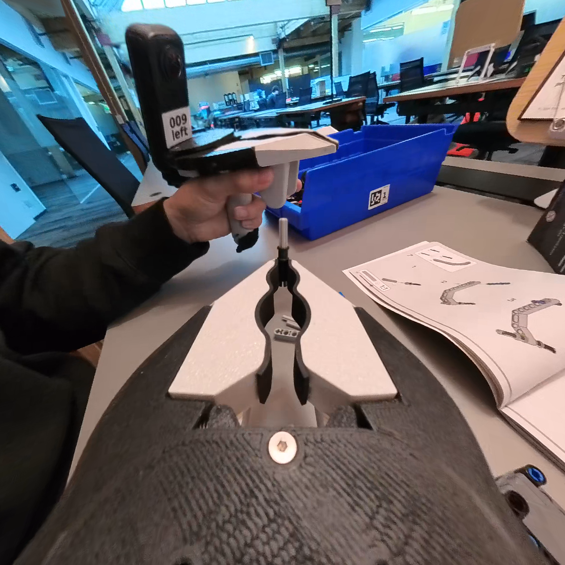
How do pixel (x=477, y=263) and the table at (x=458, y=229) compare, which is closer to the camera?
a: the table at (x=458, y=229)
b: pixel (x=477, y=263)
b
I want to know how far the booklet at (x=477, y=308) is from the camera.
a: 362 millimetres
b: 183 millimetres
b
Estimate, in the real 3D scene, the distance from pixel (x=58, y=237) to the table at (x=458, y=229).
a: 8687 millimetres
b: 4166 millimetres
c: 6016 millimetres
b
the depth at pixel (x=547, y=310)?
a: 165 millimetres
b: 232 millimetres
a
